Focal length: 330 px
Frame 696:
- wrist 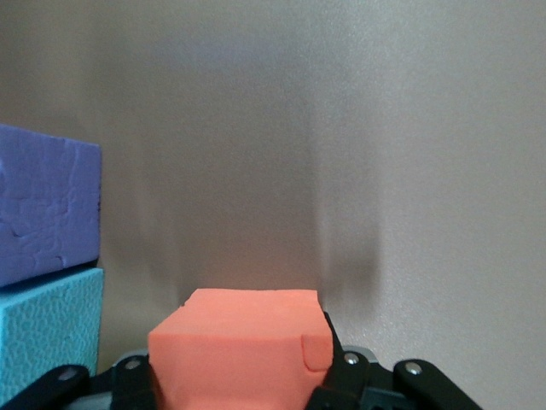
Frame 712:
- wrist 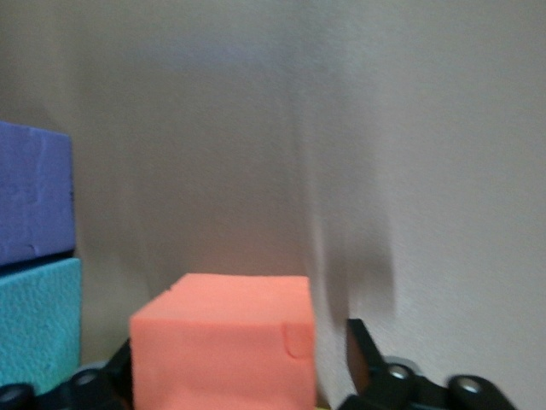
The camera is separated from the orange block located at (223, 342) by 10.4cm.
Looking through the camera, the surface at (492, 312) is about 15.4cm away.
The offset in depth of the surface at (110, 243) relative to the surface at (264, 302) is 4.4cm.
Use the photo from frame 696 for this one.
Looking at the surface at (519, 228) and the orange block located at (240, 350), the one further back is the surface at (519, 228).
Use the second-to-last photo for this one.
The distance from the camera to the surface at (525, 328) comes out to 15.2cm.
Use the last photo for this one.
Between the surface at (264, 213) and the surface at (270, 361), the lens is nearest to the surface at (270, 361).
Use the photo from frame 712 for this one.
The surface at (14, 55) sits 17.1cm from the camera.
